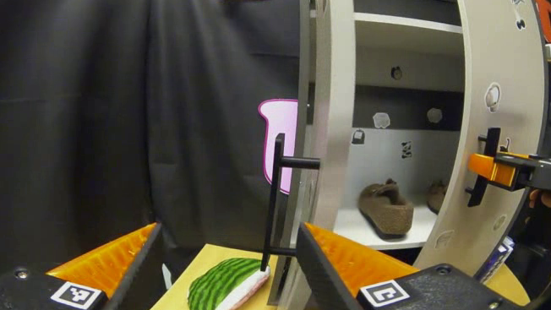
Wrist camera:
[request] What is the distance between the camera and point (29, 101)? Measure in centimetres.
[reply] 34 cm.
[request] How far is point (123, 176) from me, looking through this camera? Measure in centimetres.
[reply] 64 cm.
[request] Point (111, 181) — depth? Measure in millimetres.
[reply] 595 mm.
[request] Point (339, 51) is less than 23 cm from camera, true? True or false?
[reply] True.
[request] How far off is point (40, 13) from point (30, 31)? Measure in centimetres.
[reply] 5 cm.
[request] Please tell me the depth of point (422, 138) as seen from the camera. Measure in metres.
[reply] 0.66 m.
